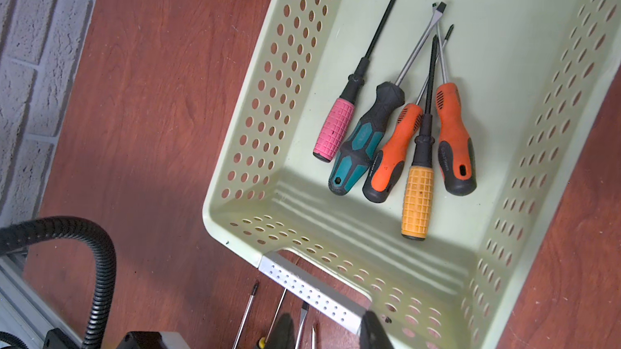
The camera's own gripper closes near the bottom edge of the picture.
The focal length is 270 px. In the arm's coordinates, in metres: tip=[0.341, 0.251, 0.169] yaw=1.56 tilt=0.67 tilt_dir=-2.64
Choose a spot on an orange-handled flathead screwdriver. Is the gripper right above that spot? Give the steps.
Orange-handled flathead screwdriver: at (455, 144)
Spot straight below the gripper: (397, 256)
Gap right in the image ~ 0.047 m
Gap up in the image ~ 0.085 m
Image right, in the arm's axes = (cos(yaw), sin(yaw)) = (cos(1.56), sin(1.56)) = (0.011, 1.000)
Image up, in the arm's axes = (-sin(yaw), cos(yaw)) = (-1.000, 0.011)
Move = gap right * image right + gap up * image up = 0.047 * (0.011, 1.000) + 0.085 * (-1.000, 0.011) = (-0.084, 0.048) m
New position = tip + move = (0.341, 0.251) + (-0.084, 0.048) = (0.257, 0.299) m
Length of the move = sqrt((-0.084)**2 + 0.048**2) = 0.097 m
Lined up (within 0.02 m)? 0.097 >= 0.02, so no
